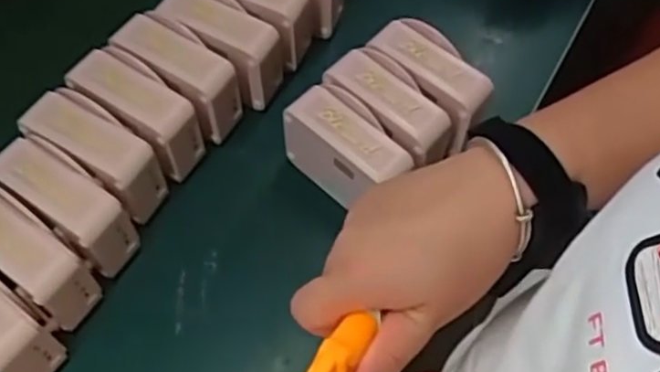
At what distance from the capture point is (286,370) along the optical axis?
647 mm

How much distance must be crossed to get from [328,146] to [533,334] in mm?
367

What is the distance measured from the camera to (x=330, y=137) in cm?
63.1

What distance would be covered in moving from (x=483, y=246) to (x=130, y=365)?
0.420 m

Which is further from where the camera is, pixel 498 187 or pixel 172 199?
pixel 172 199

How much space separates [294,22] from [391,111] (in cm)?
14.1

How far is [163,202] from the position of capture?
2.307ft

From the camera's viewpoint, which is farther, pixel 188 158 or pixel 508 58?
pixel 508 58

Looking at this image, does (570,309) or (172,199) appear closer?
(570,309)

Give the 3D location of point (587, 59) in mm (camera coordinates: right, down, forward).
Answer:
(292, -143, 802)

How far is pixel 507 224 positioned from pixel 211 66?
40.0 centimetres

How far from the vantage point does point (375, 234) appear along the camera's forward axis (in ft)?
1.148

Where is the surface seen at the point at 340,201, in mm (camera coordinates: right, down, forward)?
(10, 15, 694)

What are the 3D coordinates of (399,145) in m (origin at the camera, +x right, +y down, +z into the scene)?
(0.061, -0.036, 0.628)

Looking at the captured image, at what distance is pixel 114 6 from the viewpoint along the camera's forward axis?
4.036 feet

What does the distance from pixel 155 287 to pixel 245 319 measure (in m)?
0.088

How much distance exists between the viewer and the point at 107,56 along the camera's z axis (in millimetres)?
667

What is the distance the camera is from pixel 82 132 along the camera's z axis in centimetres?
64.1

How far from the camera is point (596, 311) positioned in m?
0.254

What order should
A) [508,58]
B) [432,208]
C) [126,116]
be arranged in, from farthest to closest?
[508,58]
[126,116]
[432,208]

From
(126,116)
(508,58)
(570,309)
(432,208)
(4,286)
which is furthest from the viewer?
(508,58)

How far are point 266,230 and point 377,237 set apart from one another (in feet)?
1.197

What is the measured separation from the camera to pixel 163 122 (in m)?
0.641
